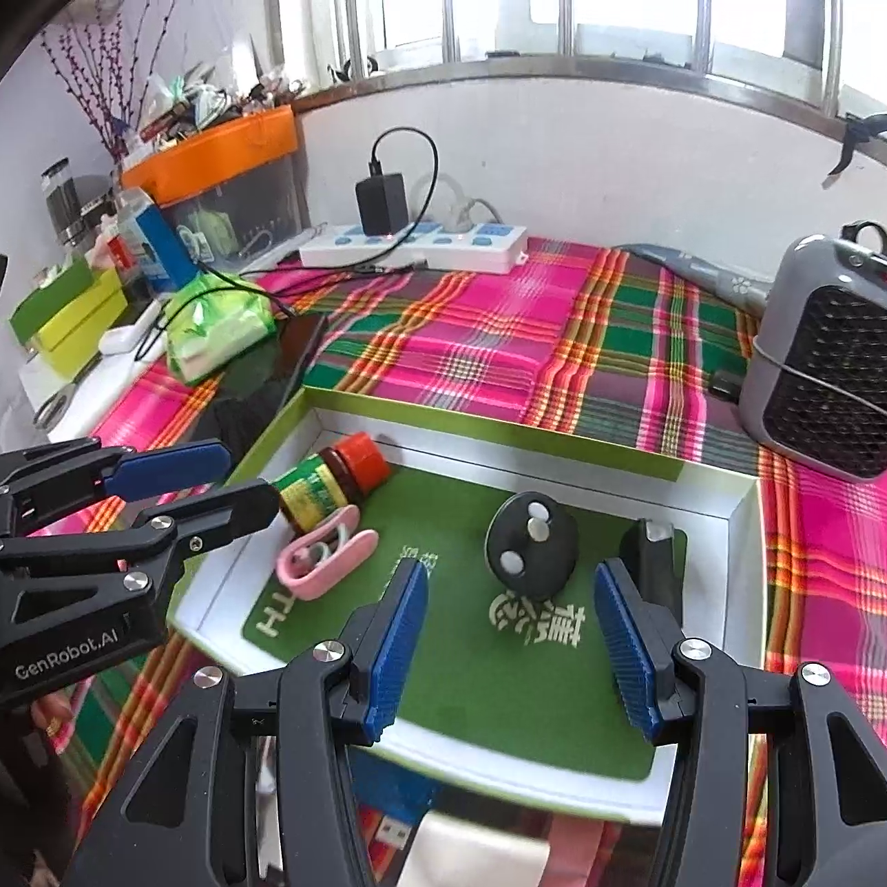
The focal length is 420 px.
**Question:** If the black block at 655,562 gets towed away from the middle of the image, which side goes last, left or right?
**Answer:** Left.

**Question:** If the black block at 655,562 were pushed directly toward the centre of the photo, which way would it move in the image, left or right?
**Answer:** Left.

**Question:** Placing cropped thumbnails of the black disc and the clip side by side in their original left-to-right order, which would be at the left end, the clip or the black disc?
**Answer:** The clip.

